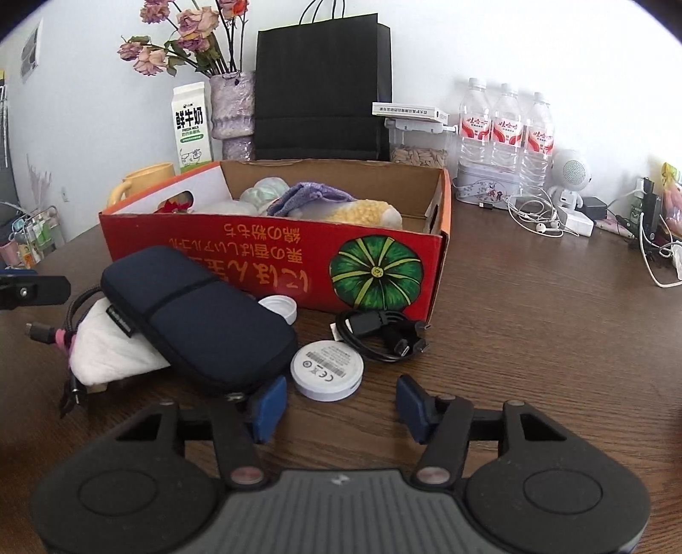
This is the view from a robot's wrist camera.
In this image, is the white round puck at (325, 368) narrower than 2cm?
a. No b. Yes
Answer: a.
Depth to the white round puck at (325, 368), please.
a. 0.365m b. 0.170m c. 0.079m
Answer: b.
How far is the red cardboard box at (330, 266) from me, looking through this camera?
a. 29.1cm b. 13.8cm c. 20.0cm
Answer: c.
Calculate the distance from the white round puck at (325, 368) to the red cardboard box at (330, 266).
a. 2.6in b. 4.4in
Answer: a.
